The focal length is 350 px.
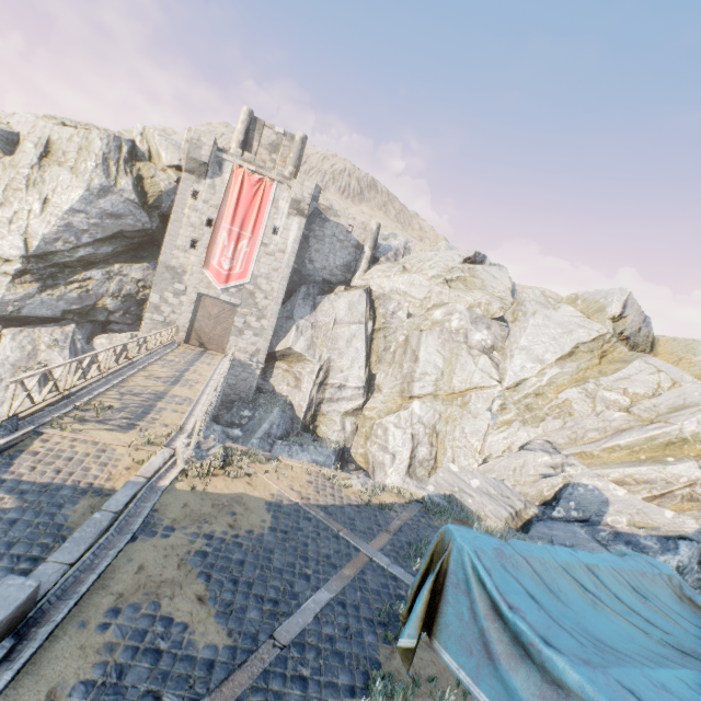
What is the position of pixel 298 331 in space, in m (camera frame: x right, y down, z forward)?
(-4.24, -1.56, 28.58)

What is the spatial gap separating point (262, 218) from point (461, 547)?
26846mm

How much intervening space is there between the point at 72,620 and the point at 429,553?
489cm

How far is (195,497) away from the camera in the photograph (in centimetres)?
823

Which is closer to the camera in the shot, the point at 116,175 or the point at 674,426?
the point at 674,426

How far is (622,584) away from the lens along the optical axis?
3838mm

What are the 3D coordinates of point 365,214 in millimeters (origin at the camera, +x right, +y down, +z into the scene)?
(3359, -30979, 79625)

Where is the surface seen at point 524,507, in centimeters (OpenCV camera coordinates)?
(643, 582, 1298)

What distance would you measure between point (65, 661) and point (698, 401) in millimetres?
21878

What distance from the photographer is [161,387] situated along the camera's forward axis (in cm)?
1490

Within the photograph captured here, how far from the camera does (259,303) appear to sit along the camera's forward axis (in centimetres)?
2720

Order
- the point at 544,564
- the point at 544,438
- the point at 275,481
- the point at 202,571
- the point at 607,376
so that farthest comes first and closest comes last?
the point at 607,376
the point at 544,438
the point at 275,481
the point at 202,571
the point at 544,564

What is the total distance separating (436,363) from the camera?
24.2 m

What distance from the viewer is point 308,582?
22.0ft

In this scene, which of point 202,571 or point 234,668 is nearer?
point 234,668

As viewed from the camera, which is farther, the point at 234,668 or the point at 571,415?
the point at 571,415

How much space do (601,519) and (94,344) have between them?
3057cm

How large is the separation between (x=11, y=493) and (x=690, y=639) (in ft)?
35.2

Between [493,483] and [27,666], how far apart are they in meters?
13.4

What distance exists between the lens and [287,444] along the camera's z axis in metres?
24.5

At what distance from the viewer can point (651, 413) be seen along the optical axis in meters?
16.3

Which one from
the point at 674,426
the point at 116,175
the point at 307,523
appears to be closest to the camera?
the point at 307,523

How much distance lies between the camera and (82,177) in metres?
23.6
